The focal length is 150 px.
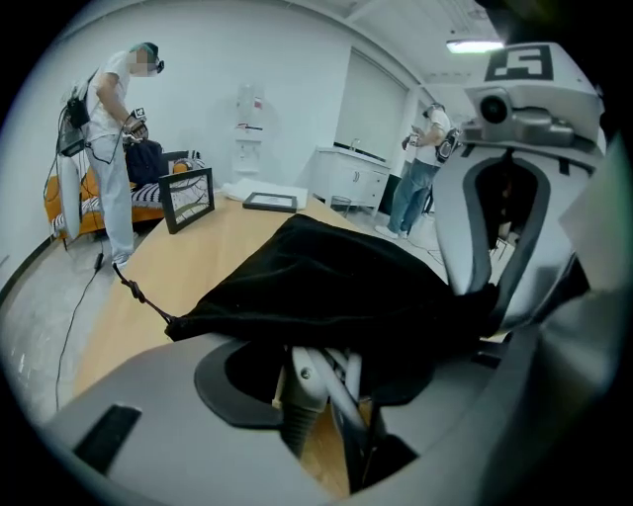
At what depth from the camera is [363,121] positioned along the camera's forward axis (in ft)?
6.032

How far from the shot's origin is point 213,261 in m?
0.192

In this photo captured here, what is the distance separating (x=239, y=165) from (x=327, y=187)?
970 millimetres

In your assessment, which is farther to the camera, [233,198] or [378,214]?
[378,214]

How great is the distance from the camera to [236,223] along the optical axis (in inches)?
11.77

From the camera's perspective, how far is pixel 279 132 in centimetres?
140.5

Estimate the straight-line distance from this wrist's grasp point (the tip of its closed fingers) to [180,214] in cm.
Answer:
32.6

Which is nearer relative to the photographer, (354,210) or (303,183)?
(303,183)

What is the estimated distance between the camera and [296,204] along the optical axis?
0.434m

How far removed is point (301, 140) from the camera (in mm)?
1557

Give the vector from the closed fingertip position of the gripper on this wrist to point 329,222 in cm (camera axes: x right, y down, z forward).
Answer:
(3.2, -11.9, 27.7)

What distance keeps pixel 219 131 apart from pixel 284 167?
829 millimetres

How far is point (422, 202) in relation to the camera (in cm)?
139.3

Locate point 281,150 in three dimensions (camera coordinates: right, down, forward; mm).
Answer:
(-388, -1129, 1528)

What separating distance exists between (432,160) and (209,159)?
2218 mm

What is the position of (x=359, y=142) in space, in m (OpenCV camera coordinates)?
(0.704, -1.657, 2.009)

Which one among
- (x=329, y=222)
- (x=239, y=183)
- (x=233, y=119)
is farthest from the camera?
(x=233, y=119)

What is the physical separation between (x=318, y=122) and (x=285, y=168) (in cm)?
72.9

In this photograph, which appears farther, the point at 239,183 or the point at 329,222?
the point at 239,183

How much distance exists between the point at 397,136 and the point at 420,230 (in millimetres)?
1830

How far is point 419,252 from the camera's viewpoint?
1509 millimetres

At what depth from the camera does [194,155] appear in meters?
1.119

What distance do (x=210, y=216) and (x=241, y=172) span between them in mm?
1191

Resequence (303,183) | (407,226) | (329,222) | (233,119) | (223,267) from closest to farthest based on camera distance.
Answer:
1. (223,267)
2. (329,222)
3. (233,119)
4. (407,226)
5. (303,183)

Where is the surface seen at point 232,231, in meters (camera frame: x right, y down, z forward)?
(-0.161, -0.031, 0.270)

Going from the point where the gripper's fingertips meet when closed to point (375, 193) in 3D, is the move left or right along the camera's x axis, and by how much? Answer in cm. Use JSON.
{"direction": "right", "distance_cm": 84.7}
